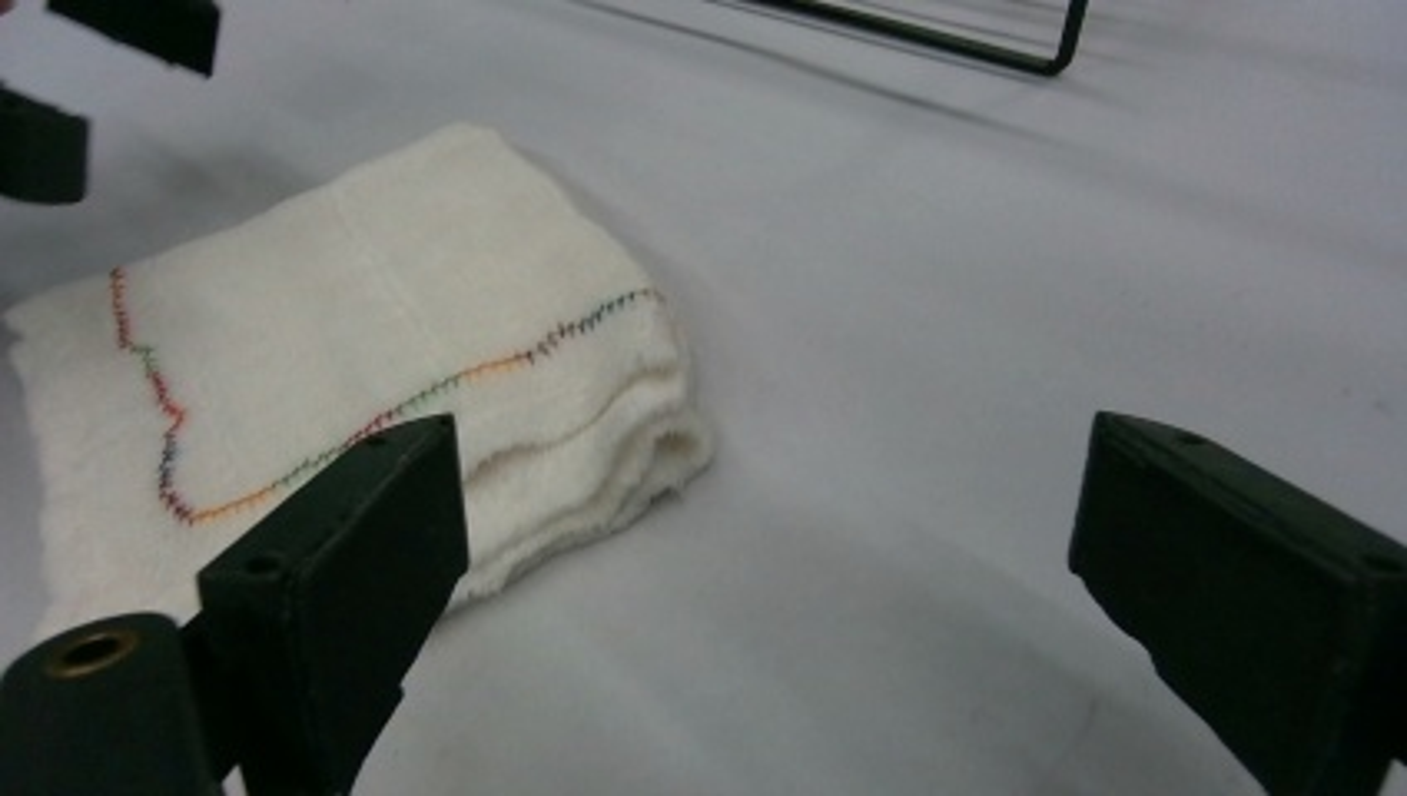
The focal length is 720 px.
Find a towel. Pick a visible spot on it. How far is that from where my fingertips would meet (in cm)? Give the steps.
Where the fingertips would meet: at (759, 439), depth ≈ 11.2 cm
Towel: at (164, 353), depth ≈ 19.5 cm
Ahead = object depth - fingertip depth = 19.5 - 11.2 = 8.3 cm
Right of the fingertips ≈ -15.6 cm
Down from the fingertips ≈ -1.9 cm
Total distance = √(ahead² + right² + down²) = √(8.3² + (-15.6)² + (-1.9)²) = 17.8 cm
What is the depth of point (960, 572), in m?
0.126
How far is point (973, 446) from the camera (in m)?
0.139
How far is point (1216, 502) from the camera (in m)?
0.069
